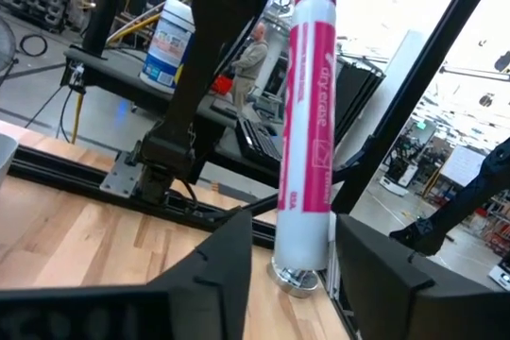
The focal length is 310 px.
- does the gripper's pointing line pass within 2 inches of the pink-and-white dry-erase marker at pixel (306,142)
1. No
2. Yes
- 2
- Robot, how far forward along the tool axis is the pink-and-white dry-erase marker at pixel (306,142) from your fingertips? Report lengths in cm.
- 1.0 centimeters
